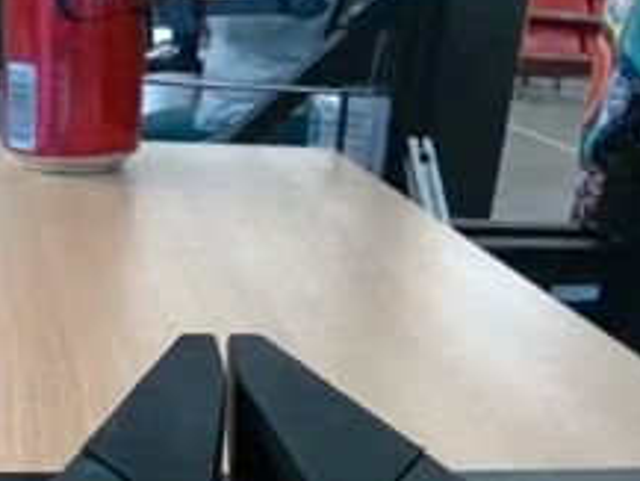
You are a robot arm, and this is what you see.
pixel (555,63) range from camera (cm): 616.8
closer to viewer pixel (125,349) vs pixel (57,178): pixel (125,349)
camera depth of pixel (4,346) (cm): 25.0
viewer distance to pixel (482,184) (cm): 383.5
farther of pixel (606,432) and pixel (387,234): pixel (387,234)
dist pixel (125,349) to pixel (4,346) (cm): 3.3
